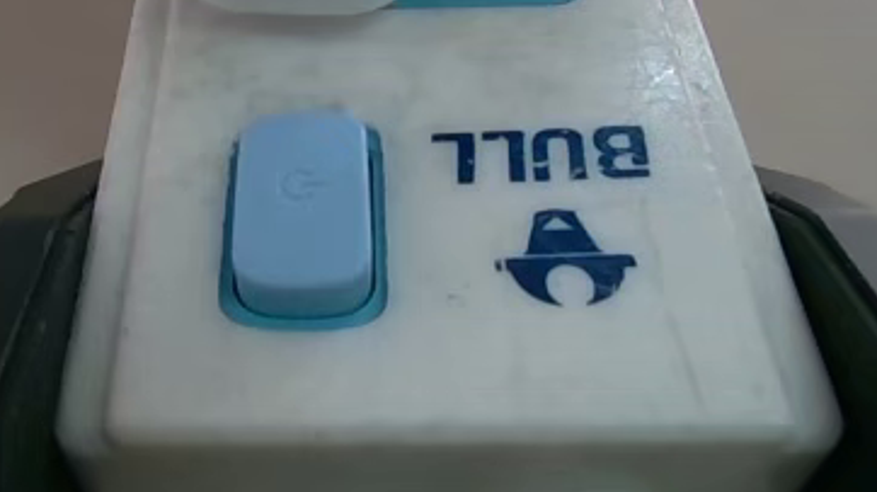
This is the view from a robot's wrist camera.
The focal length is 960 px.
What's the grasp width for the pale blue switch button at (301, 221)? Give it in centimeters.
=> The real width of the pale blue switch button at (301, 221) is roughly 1 cm.
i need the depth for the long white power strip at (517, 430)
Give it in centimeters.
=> Relative to the camera, the long white power strip at (517, 430) sits at a depth of 7 cm.
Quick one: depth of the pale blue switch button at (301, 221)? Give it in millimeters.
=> Relative to the camera, the pale blue switch button at (301, 221) sits at a depth of 78 mm.
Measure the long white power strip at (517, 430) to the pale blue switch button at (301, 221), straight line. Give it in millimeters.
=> The direct distance between the long white power strip at (517, 430) and the pale blue switch button at (301, 221) works out to 23 mm.
